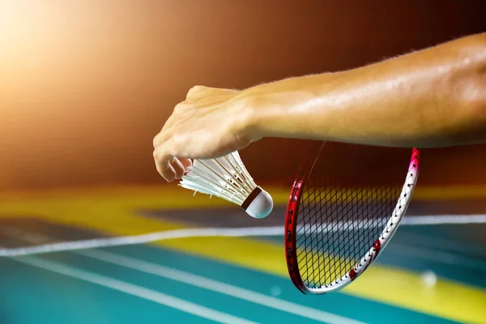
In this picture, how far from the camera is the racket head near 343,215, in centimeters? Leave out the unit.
94.1
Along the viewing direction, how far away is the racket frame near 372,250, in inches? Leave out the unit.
27.0
